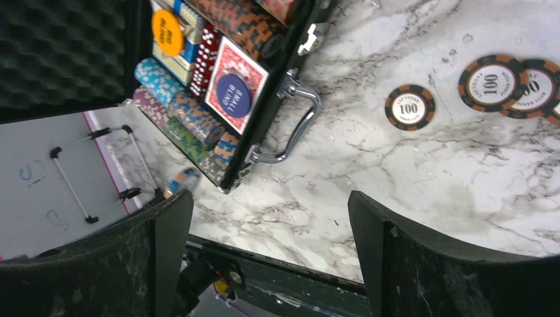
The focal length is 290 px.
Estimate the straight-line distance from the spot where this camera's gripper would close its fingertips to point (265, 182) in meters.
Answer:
0.247

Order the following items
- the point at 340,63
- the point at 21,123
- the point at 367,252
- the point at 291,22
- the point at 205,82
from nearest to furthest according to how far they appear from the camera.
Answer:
the point at 367,252, the point at 291,22, the point at 340,63, the point at 205,82, the point at 21,123

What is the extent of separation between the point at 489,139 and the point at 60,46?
44.2 cm

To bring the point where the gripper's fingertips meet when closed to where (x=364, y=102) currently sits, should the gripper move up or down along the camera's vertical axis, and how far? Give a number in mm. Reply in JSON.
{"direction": "up", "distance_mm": 72}

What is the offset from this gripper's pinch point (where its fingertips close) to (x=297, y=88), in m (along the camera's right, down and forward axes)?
(0.020, -0.085, 0.116)

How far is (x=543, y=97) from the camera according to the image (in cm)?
18.6

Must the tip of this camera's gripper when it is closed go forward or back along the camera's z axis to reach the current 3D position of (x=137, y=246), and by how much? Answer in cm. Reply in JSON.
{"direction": "back", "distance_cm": 5.9}

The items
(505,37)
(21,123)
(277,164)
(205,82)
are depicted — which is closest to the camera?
(505,37)

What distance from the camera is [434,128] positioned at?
0.238m

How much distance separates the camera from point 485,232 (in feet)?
0.824

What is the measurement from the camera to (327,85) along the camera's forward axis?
0.276 m

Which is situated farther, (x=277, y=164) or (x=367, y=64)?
(x=277, y=164)

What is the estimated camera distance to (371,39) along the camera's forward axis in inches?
9.28

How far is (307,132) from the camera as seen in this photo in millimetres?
315

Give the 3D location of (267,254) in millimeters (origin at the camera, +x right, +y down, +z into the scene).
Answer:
(-23, 156, 474)

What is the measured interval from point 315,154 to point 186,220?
20.7 centimetres

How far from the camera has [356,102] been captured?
267 mm

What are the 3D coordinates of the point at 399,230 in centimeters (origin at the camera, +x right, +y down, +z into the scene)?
(3.7, 2.2, 9.0)

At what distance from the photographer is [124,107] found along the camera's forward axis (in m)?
0.538

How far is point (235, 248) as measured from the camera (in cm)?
53.2

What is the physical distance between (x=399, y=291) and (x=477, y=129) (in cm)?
18.8

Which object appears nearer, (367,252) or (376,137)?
(367,252)

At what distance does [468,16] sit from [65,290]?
0.827 ft

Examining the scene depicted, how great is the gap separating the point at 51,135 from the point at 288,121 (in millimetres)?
470

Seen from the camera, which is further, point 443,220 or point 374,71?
point 443,220

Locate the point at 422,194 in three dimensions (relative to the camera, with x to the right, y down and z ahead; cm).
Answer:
(13.3, 3.3, 27.0)

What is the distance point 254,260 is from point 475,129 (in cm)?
40.3
